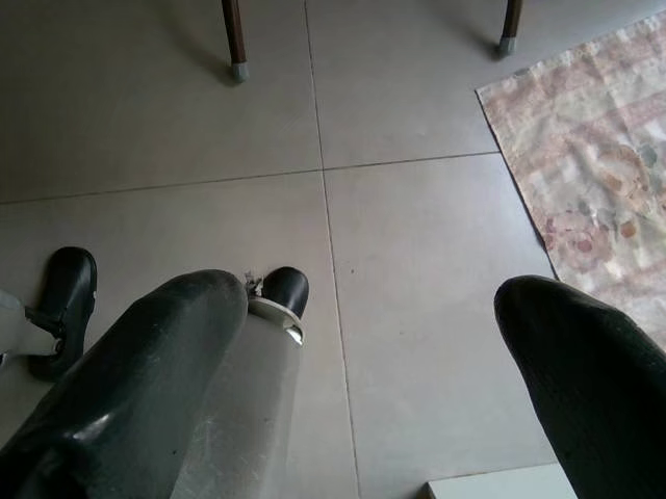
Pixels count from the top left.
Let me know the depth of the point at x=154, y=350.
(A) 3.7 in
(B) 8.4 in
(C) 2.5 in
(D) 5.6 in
(C) 2.5 in
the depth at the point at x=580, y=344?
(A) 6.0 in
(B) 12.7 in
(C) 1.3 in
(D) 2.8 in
(D) 2.8 in
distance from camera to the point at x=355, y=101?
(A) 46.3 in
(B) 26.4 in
(B) 26.4 in
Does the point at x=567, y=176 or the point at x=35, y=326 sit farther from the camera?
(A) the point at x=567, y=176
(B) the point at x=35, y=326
(A) the point at x=567, y=176
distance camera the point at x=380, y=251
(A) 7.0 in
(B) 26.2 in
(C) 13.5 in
(B) 26.2 in
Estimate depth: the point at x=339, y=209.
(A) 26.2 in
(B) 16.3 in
(A) 26.2 in
